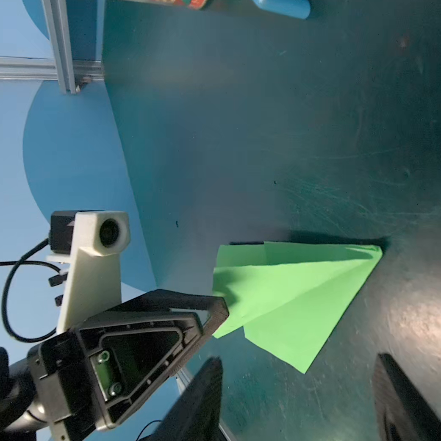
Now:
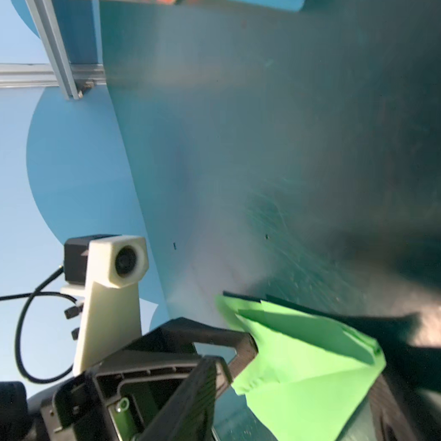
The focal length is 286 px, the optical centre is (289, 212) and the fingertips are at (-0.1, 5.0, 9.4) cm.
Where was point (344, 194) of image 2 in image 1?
[333, 134]
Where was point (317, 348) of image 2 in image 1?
[317, 263]
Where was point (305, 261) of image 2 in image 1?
[304, 191]
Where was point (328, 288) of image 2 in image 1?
[323, 205]
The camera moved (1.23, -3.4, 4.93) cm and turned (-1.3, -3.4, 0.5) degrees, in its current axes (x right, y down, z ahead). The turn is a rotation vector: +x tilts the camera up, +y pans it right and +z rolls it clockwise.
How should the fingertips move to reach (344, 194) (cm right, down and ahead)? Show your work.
Match in image 1: (333, 134)
Lens distortion: small, but non-square pixels can throw off triangulation
Depth: about 8.8 cm
Right of the camera = (x - centre x) * depth / focal length = (344 - 289) * 8.8 / 286 = 1.7 cm
Down from the camera = (y - centre y) * depth / focal length = (194 - 212) * 8.8 / 286 = -0.6 cm
From the fingertips = (right, down, depth) - fingertips = (1.7, -0.6, 8.8) - (-0.1, 5.0, 9.4) = (1.8, -5.6, -0.6) cm
Between the fingers? no
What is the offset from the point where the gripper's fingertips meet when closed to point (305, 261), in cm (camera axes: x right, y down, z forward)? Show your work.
Match in image 1: (304, 191)
Lens distortion: small
Without the rotation = (304, 191) rotated by (1.3, 3.4, -0.5) degrees = (321, 184)
Disparity in y = 184 - 261 = -77 px
Pixels from centre = 184 - 212 = -28 px
Depth = (focal length * move down - pixels from centre * move ahead) / disparity = (286 * (-3.4) - (-28) * 4.93) / (-77) = (-972.4 - (-138.04)) / (-77) = -834.36 / (-77) = 10.8 cm
Right of the camera: about 0.6 cm
Down from the camera: about 1.7 cm
From the fingertips = (right, down, depth) - fingertips = (0.6, 1.7, 10.8) - (-0.1, 5.0, 9.4) = (0.7, -3.3, 1.4) cm
Between the fingers? no
